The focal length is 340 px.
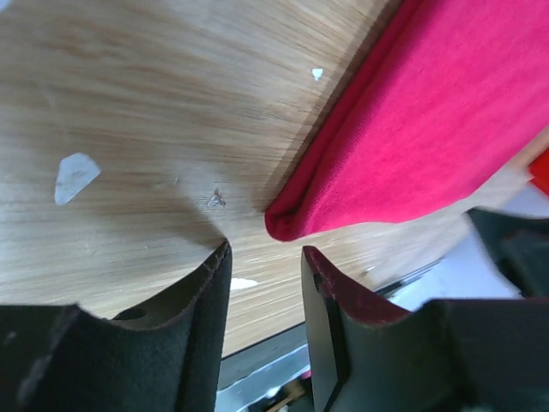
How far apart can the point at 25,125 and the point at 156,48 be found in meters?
0.03

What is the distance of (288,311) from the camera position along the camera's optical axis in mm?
313

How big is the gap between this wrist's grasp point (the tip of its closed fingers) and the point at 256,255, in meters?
0.03

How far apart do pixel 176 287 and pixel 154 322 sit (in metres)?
0.03

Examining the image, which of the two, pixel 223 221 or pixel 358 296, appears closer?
pixel 358 296

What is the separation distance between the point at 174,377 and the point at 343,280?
56mm

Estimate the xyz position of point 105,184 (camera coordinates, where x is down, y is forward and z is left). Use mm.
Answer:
(-6, 87, 44)

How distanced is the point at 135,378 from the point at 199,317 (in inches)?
1.17

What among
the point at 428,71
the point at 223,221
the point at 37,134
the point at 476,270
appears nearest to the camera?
the point at 37,134

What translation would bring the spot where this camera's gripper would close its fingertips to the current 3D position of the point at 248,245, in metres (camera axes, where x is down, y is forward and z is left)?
(0.000, 0.012, 0.010)

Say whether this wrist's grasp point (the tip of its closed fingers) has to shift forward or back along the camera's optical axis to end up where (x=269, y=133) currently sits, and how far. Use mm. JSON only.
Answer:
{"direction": "back", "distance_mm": 41}

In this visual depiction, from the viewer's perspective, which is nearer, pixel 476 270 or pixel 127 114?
pixel 127 114

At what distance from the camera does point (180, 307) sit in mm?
78

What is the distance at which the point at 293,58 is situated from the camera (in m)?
0.09

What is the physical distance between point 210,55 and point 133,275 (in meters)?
0.09

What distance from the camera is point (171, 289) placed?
3.64 inches

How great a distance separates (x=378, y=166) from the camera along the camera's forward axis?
5.69 inches

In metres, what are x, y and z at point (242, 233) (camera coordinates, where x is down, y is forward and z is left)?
(0.011, 0.149, 0.015)

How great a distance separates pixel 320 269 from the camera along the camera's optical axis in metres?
0.11

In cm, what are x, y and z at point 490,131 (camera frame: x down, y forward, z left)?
(-4.2, 18.5, -11.9)

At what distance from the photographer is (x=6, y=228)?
0.08 meters

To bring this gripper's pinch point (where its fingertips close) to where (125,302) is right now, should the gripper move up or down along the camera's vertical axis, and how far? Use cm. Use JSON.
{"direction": "down", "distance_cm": 2.1}

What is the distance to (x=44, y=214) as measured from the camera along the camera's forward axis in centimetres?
8.4

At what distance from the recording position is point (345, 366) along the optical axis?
0.217ft

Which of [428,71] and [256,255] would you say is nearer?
[428,71]

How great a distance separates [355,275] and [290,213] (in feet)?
0.80

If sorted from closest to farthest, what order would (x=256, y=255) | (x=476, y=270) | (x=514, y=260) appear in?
(x=256, y=255), (x=514, y=260), (x=476, y=270)
